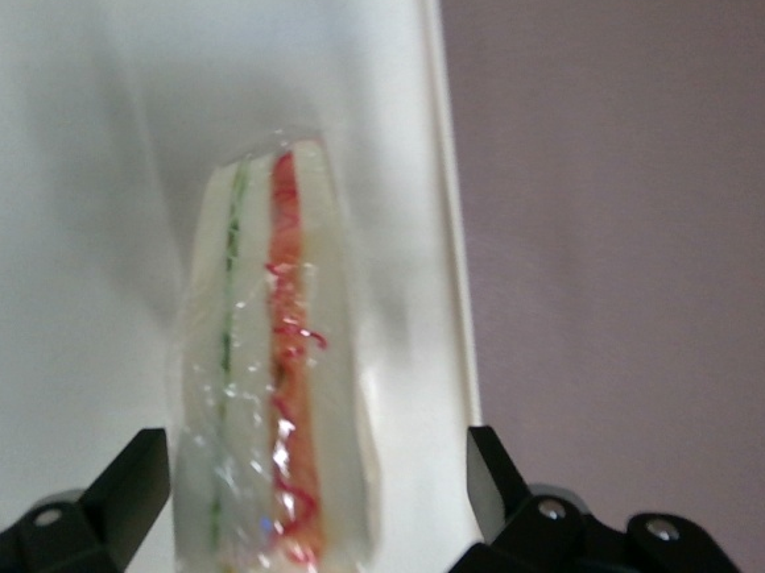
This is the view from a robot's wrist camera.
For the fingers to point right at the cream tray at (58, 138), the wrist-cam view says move up.
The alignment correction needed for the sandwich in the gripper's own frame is one centimetre left and two centimetres up.
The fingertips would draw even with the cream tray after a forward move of six centimetres.
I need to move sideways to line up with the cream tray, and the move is eleven centimetres left.
